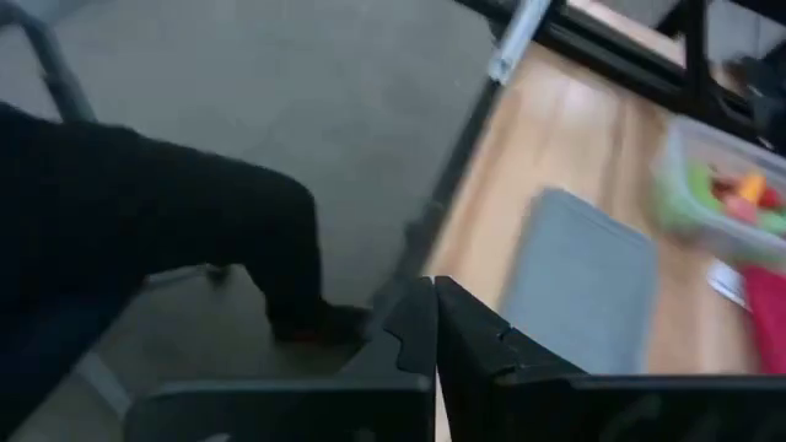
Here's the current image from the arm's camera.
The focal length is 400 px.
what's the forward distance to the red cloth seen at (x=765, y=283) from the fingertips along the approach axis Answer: 22.4 centimetres
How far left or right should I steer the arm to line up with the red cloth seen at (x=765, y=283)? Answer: Right 32.9 centimetres
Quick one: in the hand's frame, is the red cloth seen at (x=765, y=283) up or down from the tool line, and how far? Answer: Down 12.2 centimetres
